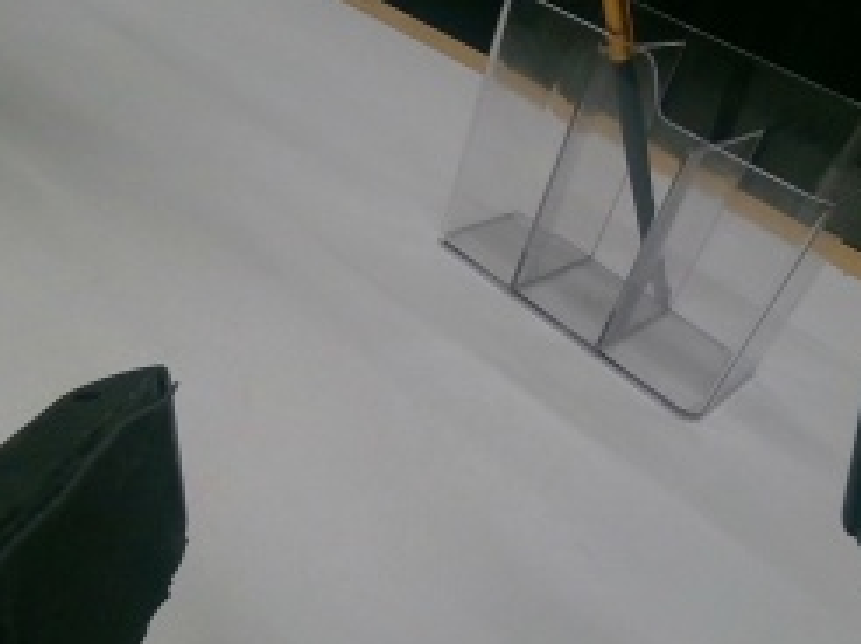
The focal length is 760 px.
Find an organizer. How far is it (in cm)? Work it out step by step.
Position in the image: (673, 292)
Opposite edges: (543, 314), (723, 42)
Apparent size = √((723 - 543)² + (314 - 42)²) = 326 px
Physical size ≈ 11.6 cm
Depth = focal length × physical size / apparent size = 760 × 11.6 / 326 = 27.0 cm
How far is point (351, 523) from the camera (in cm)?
19.2
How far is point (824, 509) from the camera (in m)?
0.243
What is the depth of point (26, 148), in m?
0.288
